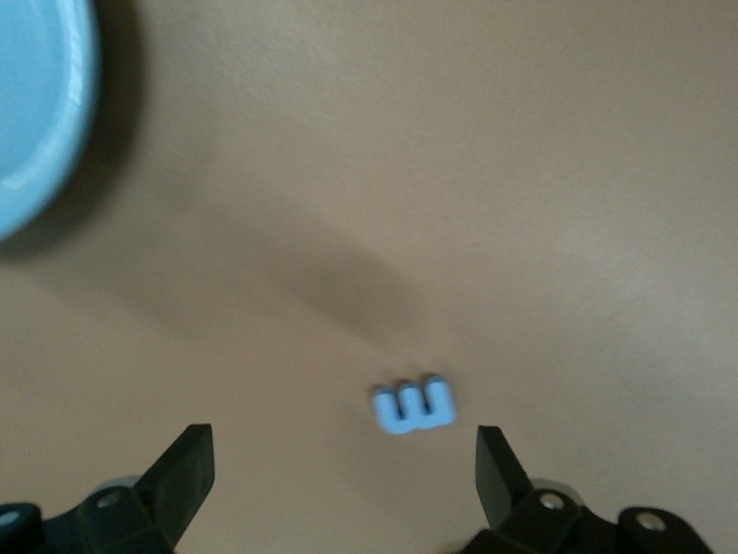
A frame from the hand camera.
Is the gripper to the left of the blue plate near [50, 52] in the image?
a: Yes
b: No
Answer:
b
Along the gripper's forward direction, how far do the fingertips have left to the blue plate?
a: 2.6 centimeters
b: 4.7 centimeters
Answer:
b
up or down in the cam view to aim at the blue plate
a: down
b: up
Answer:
b
